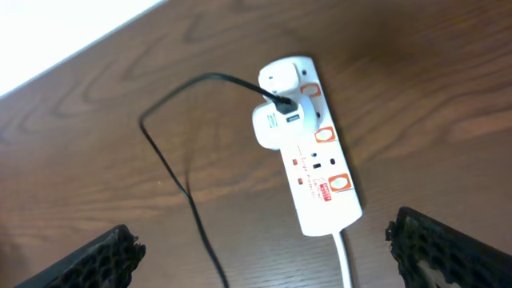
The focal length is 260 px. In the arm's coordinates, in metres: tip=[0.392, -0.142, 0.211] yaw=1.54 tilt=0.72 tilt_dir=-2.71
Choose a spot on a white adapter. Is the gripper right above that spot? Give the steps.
White adapter: at (299, 133)
Going straight down, the gripper lands at: (321, 211)
Gap right in the picture ≈ -0.014 m
Gap up in the picture ≈ 0.079 m
Picture right, in the arm's axes = (cos(yaw), sin(yaw)) = (cos(1.54), sin(1.54)) = (0.031, 1.000)
Picture up, in the arm's axes = (-sin(yaw), cos(yaw)) = (-1.000, 0.031)
Move = gap right × picture right + gap up × picture up = -0.014 × (0.031, 1.000) + 0.079 × (-1.000, 0.031) = (-0.079, -0.012) m
New position = tip + move = (0.392, -0.142) + (-0.079, -0.012) = (0.313, -0.154) m
Length of the move = √((-0.079)² + (-0.012)²) = 0.080 m
Lined up (within 0.02 m)? 0.080 ≥ 0.02, so no
